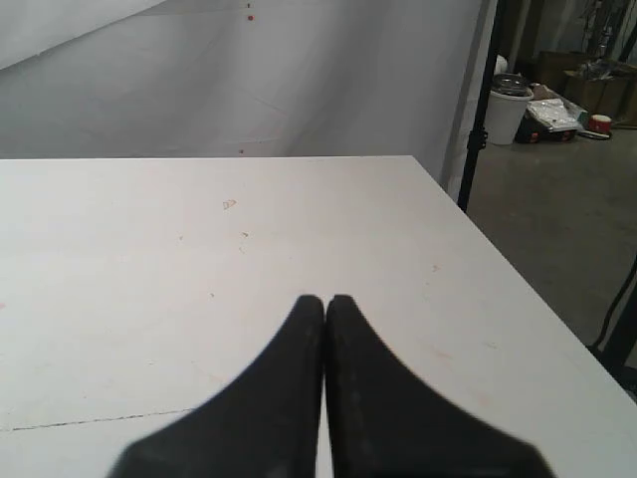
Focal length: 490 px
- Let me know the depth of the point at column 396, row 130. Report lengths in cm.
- Around 98.1 cm
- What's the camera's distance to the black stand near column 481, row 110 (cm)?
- Around 96.6 cm
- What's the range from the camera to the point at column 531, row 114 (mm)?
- Around 2478 mm
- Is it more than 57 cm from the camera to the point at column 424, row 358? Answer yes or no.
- No
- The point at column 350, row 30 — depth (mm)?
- Around 873 mm
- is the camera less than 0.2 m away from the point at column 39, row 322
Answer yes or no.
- No
